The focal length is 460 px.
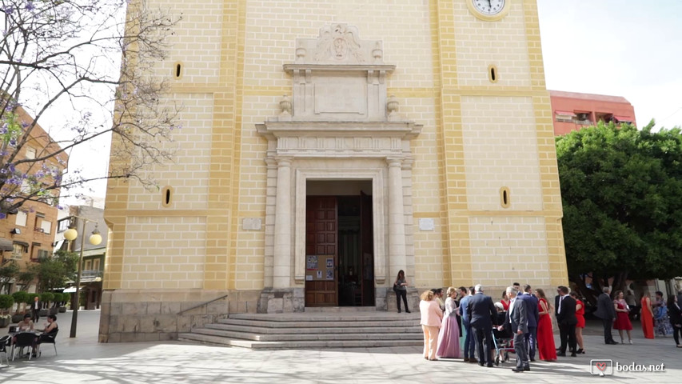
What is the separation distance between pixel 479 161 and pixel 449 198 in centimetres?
162

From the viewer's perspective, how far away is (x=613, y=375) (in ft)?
23.9

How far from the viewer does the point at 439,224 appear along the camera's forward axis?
14492mm

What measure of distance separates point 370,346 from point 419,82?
29.1ft

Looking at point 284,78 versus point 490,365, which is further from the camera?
point 284,78

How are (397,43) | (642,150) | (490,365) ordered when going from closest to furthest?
(490,365) → (397,43) → (642,150)

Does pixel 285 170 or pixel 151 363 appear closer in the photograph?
pixel 151 363

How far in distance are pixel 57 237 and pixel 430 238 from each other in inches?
1816

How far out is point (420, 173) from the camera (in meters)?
14.8

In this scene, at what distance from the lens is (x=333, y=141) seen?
14719 millimetres

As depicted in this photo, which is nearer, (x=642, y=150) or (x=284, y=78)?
(x=284, y=78)

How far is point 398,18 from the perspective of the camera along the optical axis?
16.0 metres

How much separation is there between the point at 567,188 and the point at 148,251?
623 inches

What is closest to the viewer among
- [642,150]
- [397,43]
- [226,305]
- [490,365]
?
[490,365]

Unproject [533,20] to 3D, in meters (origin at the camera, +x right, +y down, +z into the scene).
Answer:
(6.63, -5.90, 15.95)

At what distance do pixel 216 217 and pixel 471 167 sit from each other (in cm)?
803

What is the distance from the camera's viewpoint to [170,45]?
1495 cm

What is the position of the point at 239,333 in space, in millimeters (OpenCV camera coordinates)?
(-2581, 3587, 11781)

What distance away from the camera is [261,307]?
1356 centimetres

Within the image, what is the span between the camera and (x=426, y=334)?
9164mm

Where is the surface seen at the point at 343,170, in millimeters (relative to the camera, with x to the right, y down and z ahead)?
(76, -671, 14688)

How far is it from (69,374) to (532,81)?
1498cm

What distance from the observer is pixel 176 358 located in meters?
9.55
